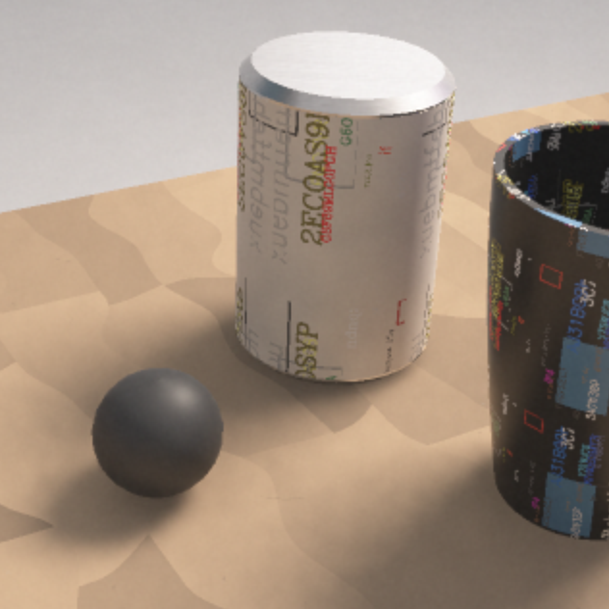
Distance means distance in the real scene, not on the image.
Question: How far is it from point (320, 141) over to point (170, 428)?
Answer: 10.3 cm

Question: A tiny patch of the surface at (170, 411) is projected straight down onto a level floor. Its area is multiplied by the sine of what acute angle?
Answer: 53°

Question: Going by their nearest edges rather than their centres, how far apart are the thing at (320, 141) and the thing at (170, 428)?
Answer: 4.9 cm

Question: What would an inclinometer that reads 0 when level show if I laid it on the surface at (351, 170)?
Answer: 90°

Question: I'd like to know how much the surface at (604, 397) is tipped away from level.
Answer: 83°

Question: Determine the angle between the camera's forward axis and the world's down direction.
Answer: 59°

